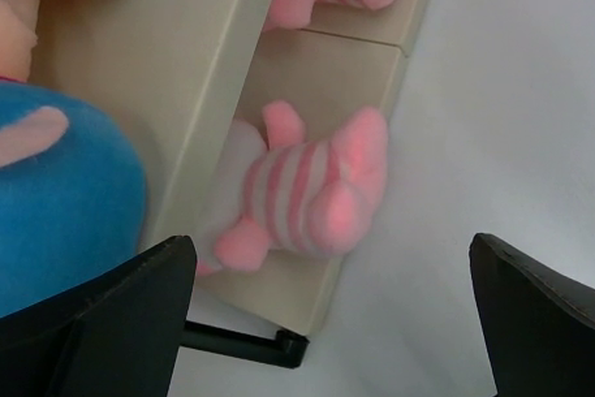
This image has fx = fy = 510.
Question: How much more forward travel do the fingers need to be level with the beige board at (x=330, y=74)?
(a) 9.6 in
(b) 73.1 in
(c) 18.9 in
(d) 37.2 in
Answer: a

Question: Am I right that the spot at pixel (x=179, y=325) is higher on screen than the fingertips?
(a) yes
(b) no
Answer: b

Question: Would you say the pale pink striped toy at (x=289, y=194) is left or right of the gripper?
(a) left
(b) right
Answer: a

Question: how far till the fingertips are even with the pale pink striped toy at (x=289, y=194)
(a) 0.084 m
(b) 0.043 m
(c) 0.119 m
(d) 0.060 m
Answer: c

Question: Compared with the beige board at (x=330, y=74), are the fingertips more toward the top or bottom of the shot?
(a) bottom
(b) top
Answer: a

